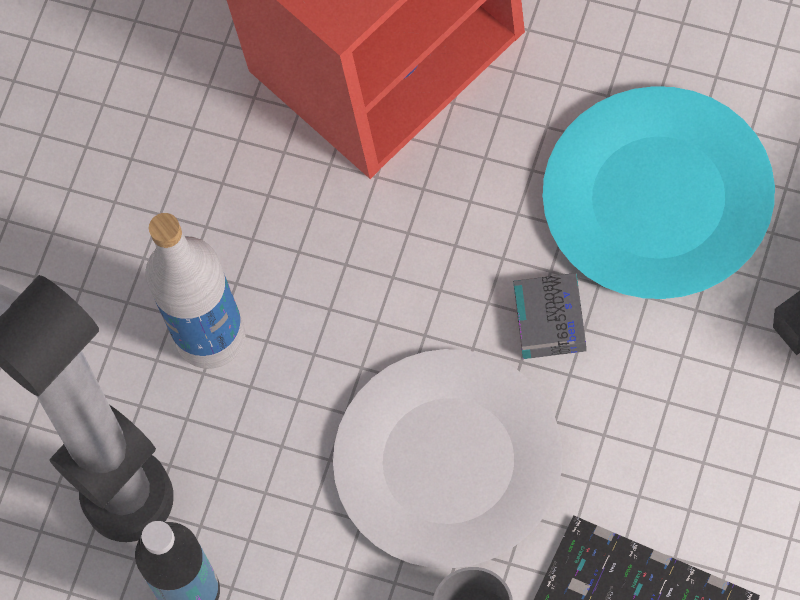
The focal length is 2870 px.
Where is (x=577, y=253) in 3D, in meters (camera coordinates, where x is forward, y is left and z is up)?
(3.042, -0.188, 0.049)

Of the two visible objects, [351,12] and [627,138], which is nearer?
[351,12]

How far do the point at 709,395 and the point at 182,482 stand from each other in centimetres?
55.8

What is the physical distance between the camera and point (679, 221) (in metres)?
3.06

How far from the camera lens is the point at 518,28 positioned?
3139mm

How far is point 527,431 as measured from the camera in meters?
2.98

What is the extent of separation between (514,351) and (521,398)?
0.193 ft

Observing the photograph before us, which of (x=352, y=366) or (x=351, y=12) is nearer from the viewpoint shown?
(x=351, y=12)

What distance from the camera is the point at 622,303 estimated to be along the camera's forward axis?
9.958 ft

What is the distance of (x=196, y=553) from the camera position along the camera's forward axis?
2.83 meters

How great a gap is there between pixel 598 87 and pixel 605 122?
0.05 meters

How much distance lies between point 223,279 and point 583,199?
41.9 cm

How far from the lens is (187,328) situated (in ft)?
9.64

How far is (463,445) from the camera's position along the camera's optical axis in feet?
9.81

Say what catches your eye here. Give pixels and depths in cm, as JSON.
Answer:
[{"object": "plate", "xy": [447, 458], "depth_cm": 298.6}]

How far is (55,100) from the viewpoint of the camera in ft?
10.44

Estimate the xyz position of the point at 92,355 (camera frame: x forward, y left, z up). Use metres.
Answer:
(3.067, 0.329, -0.059)
